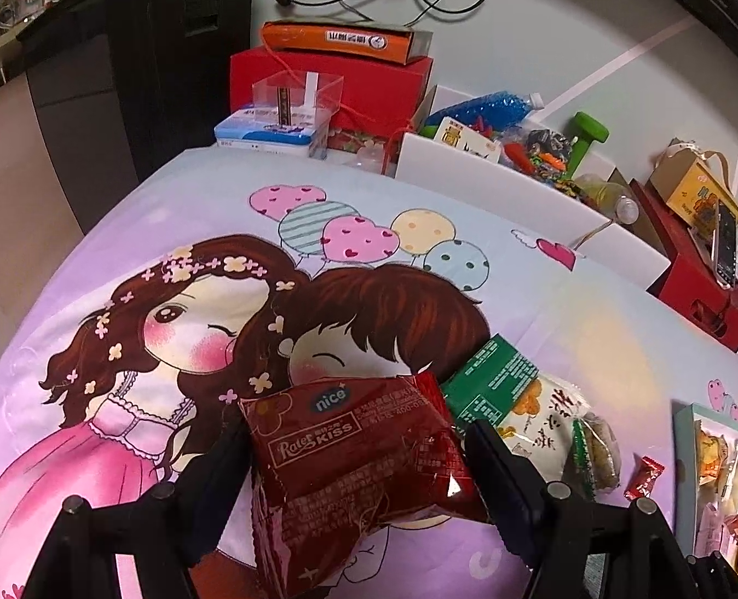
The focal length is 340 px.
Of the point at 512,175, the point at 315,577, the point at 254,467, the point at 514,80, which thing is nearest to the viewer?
the point at 315,577

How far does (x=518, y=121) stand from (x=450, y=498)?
60.8cm

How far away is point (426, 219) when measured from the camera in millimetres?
310

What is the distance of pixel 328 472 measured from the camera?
84 mm

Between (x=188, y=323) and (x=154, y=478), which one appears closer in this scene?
(x=154, y=478)

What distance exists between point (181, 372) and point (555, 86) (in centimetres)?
71.3

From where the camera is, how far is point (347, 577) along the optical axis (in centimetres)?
13.0

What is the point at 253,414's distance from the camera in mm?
99

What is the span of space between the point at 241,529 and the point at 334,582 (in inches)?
2.26

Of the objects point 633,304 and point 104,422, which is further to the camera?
point 633,304

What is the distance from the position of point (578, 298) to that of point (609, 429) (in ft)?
0.494

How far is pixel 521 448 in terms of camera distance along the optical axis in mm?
179

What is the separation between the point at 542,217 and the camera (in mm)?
363

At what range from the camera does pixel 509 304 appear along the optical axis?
0.263 metres

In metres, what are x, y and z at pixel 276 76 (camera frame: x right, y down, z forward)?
(-0.127, -0.325, 0.393)

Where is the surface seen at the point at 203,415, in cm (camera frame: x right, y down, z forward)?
(-9.7, 6.6, 17.1)

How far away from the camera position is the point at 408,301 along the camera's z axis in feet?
0.804

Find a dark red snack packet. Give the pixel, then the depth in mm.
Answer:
[359,468], 86 mm
